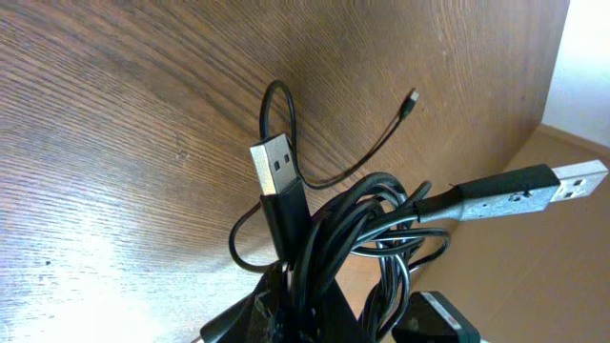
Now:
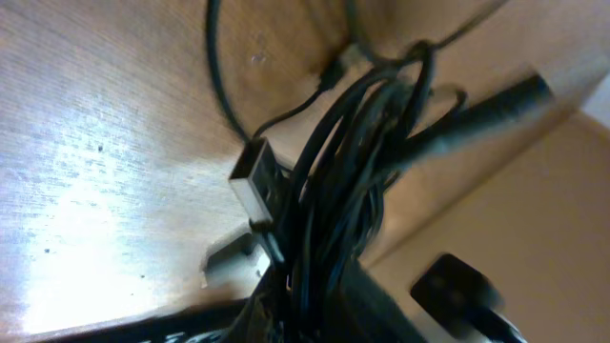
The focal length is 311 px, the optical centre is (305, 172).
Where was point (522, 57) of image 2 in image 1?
[451, 95]
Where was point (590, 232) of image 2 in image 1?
[592, 239]
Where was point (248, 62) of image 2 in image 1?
[175, 160]
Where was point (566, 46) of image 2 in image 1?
[491, 77]
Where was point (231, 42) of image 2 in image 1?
[153, 148]
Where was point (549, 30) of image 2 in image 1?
[465, 69]
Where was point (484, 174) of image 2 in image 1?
hidden
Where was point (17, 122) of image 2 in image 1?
out of view
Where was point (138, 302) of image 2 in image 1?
out of view
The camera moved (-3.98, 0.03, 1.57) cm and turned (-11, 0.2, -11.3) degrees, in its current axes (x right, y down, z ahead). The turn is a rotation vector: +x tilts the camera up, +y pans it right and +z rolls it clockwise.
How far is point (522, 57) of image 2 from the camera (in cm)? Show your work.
Same point in image 1: (451, 95)
Lens distortion: small
With the camera's turn undone = (451, 95) rotated by (11, -0.2, 11.3) degrees = (477, 61)
Disparity in x = 477 - 522 = -45 px
Pixels from centre = 477 - 305 = 172 px
Depth = (focal length × move right - pixels from centre × move ahead) / disparity = (311 × (-3.98) - 172 × 1.57) / (-45) = (-1237.78 - 270.04) / (-45) = -1507.82 / (-45) = 33.5 cm
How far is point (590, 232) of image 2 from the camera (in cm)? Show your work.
Same point in image 1: (592, 239)
Lens distortion: small
With the camera's turn undone = (592, 239) rotated by (11, -0.2, 11.3) degrees = (567, 231)
Disparity in x = 567 - 590 = -23 px
Pixels from centre = 567 - 305 = 262 px
Depth = (focal length × move right - pixels from centre × move ahead) / disparity = (311 × (-3.98) - 262 × 1.57) / (-23) = (-1237.78 - 411.34) / (-23) = -1649.12 / (-23) = 71.7 cm
